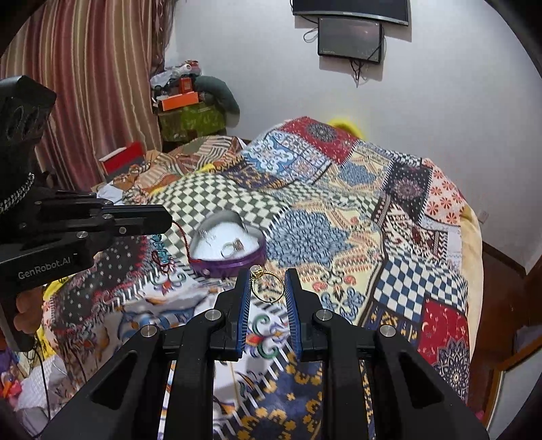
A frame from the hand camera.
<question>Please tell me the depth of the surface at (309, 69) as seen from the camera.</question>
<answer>109.7 centimetres.</answer>
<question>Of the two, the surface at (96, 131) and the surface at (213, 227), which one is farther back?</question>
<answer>The surface at (96, 131).</answer>
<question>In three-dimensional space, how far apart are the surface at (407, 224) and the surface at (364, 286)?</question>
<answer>24.4 centimetres.</answer>
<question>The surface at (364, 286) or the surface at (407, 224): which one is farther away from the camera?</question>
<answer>The surface at (407, 224).</answer>
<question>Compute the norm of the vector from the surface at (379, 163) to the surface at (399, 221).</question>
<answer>30.3 centimetres.</answer>
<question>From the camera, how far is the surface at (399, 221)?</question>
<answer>37.4 centimetres.</answer>
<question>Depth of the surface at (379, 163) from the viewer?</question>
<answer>58.9 centimetres.</answer>
